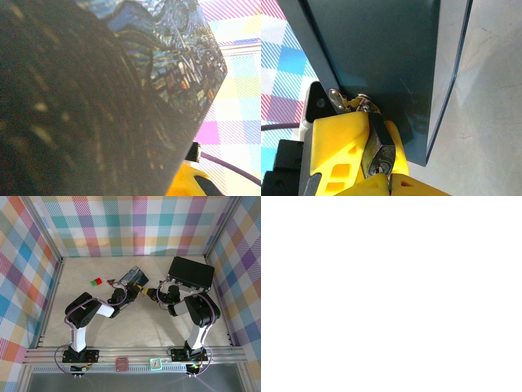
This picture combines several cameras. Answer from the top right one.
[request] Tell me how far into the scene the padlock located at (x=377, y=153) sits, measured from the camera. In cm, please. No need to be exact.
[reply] 9
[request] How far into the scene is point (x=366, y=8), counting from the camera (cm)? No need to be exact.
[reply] 7
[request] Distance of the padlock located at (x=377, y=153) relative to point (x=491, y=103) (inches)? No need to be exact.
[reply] 5
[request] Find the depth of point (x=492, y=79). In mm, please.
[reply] 193
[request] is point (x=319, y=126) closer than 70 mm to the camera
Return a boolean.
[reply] False
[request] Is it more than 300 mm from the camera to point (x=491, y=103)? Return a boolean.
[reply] False
